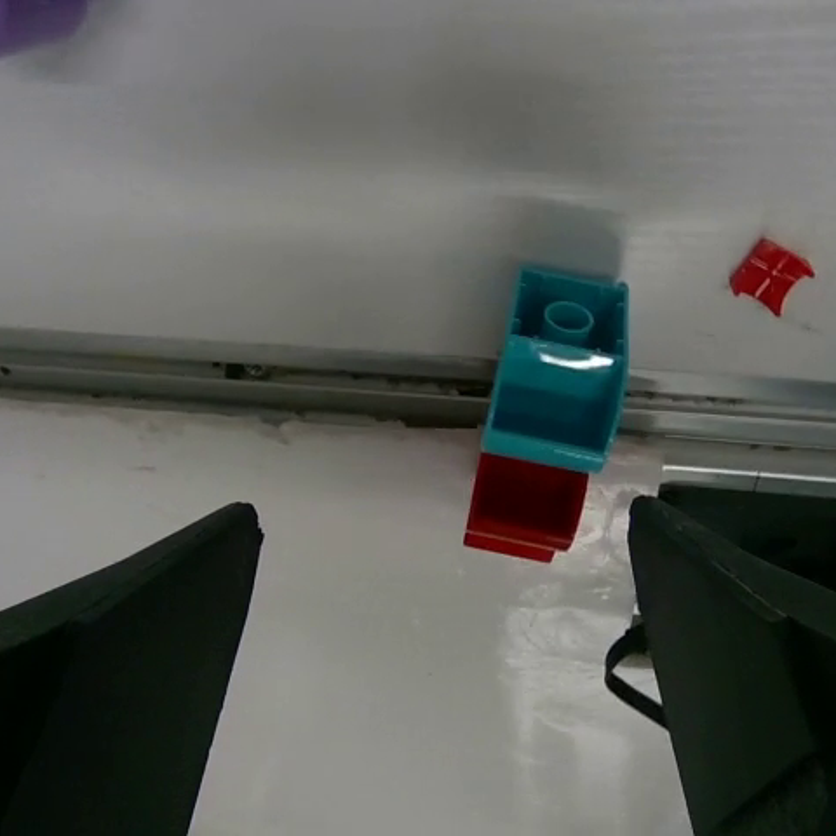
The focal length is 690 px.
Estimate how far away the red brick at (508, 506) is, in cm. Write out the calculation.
Real size ≈ 3.3 cm
Edges: (470, 499), (579, 520)
Size in pixels = √((579 - 470)² + (520 - 499)²) = 111 px
Distance = focal length · real size / size in pixels = 690 · 3.3 / 111 = 20.5 cm
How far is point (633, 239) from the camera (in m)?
0.206
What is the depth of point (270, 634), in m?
0.361
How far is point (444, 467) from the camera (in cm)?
27.2
